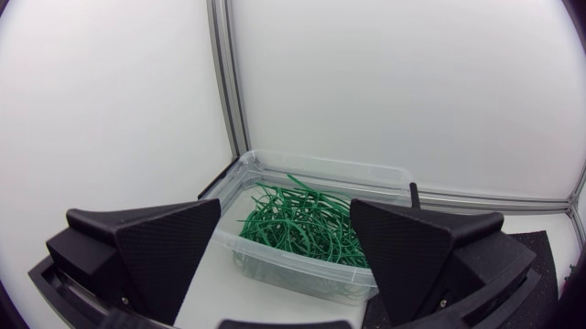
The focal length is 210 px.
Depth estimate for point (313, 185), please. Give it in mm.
Looks like 350mm.
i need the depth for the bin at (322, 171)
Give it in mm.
It's roughly 339mm from the lens.
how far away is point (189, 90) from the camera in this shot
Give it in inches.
Roughly 14.7in.
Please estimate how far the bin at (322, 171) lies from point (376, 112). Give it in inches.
They're about 7.2in apart.
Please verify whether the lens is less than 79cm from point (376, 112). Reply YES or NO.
YES.
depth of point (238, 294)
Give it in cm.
Looks like 29.1cm.
